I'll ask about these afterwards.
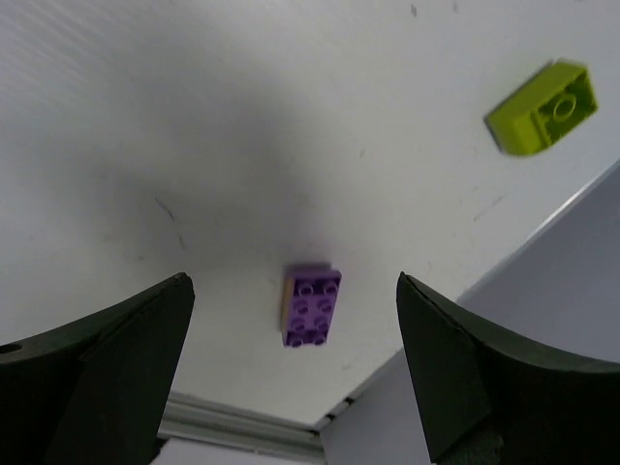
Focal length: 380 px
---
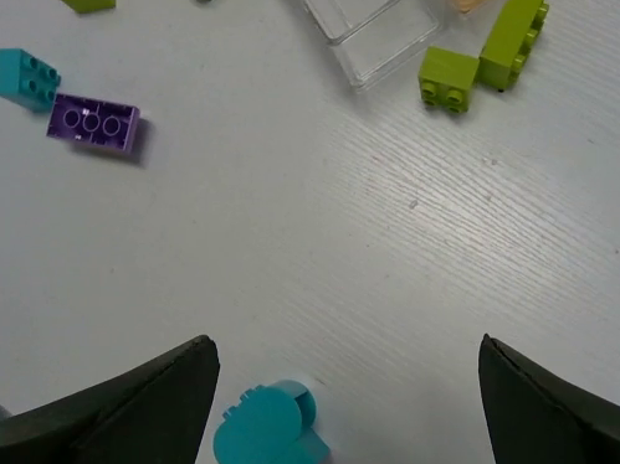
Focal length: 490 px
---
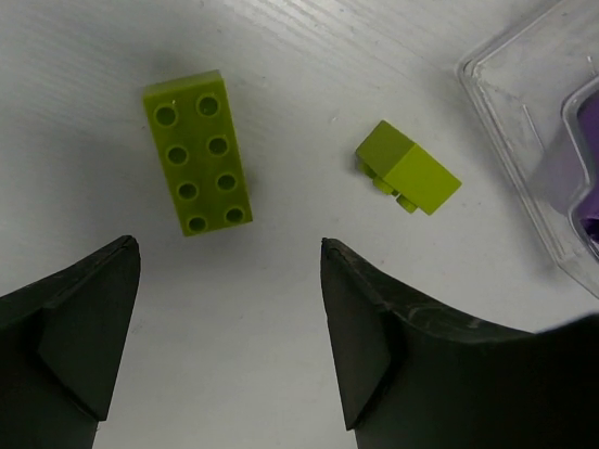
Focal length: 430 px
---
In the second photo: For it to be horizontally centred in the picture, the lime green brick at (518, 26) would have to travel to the left.
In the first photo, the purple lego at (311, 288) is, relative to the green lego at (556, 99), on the left.
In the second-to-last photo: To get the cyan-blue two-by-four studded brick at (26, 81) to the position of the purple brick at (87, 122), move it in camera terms 4.3 centimeters to the right, 2.9 centimeters down and 0.1 centimeters back.
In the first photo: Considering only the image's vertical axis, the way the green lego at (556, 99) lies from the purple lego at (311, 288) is up.
